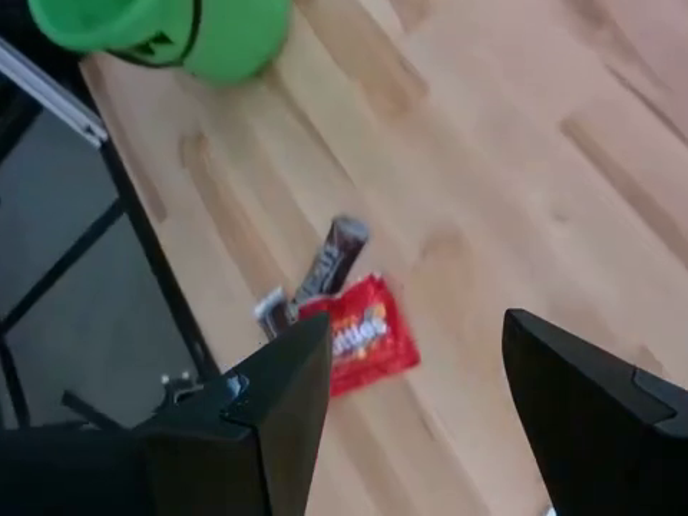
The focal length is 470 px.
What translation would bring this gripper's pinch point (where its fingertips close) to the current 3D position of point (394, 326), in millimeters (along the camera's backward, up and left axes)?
(-210, -28, -15)

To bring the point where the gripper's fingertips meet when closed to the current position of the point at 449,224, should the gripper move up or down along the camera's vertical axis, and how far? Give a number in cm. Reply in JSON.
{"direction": "up", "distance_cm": 4.1}

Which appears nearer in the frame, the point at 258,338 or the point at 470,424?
the point at 470,424

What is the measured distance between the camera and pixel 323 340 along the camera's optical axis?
0.091 metres

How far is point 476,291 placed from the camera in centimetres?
30.0

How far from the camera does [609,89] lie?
270 mm

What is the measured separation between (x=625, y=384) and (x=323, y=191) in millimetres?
313

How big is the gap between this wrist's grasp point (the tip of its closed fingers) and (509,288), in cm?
20.0

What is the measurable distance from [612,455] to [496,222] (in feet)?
0.807

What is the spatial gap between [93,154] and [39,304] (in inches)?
70.81

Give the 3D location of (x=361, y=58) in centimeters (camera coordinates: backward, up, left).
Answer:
(-36.0, 15.5, -1.4)

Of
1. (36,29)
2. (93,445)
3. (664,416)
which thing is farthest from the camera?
(36,29)

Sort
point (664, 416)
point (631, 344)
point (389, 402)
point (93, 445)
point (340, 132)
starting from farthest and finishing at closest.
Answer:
point (340, 132), point (389, 402), point (631, 344), point (664, 416), point (93, 445)

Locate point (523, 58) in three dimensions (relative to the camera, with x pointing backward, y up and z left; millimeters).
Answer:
(-298, 132, -119)

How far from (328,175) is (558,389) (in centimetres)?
30.3

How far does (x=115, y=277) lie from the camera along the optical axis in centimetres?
180.7

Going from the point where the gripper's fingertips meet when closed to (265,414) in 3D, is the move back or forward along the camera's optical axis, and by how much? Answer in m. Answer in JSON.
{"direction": "back", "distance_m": 0.046}

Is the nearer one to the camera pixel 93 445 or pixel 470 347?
pixel 93 445

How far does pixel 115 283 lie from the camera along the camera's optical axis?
1804mm

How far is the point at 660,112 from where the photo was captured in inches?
10.05

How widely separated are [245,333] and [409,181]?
7.15 inches

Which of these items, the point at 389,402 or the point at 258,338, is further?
the point at 258,338

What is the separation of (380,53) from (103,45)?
18.6 centimetres

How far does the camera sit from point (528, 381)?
90 millimetres

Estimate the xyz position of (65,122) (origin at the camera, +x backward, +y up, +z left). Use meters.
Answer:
(-0.528, 0.146, 0.299)

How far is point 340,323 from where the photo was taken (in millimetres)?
330

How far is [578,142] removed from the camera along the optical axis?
0.276m
